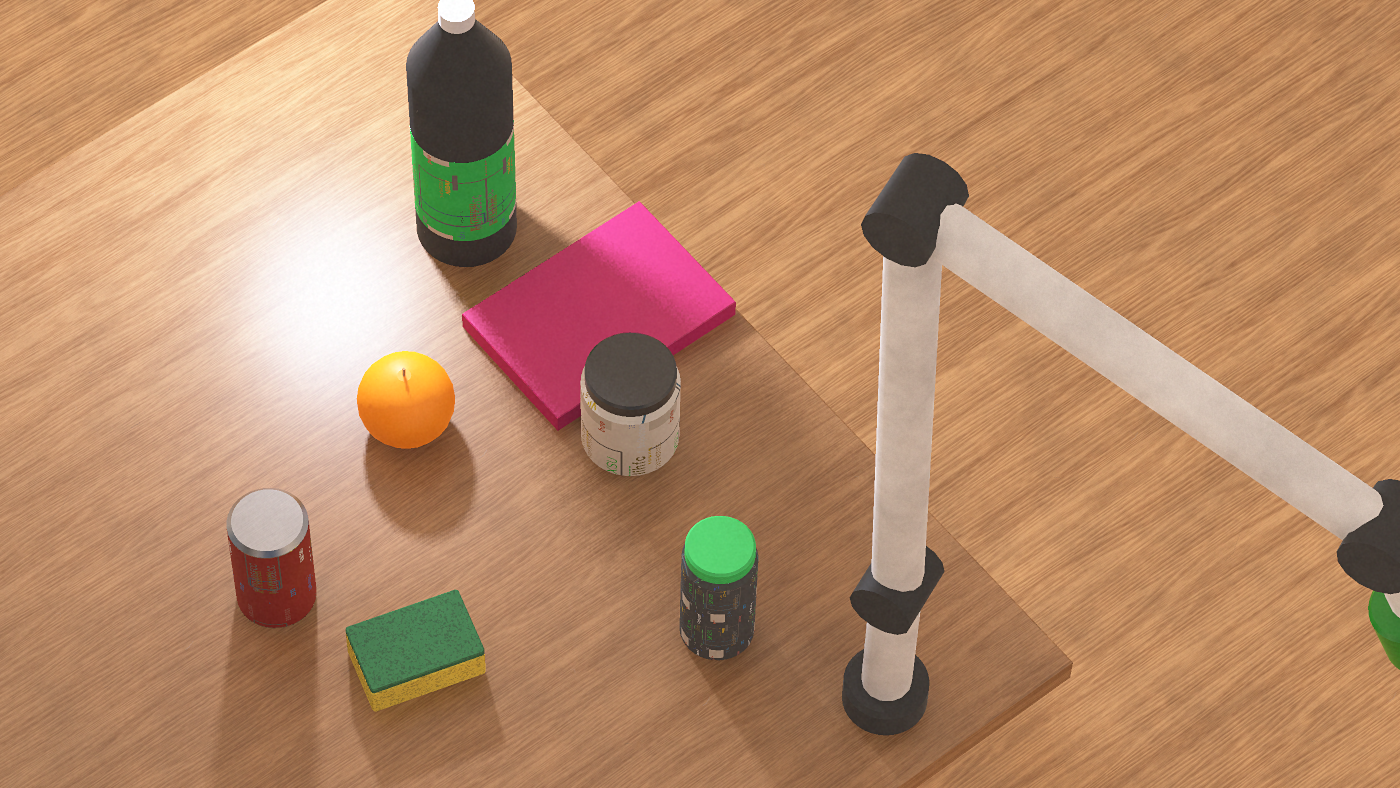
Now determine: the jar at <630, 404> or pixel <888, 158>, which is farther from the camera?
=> pixel <888, 158>
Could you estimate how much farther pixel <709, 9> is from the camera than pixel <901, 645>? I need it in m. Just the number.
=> 1.38
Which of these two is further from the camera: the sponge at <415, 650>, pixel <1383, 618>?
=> sponge at <415, 650>
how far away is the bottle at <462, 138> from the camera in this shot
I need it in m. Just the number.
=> 3.62
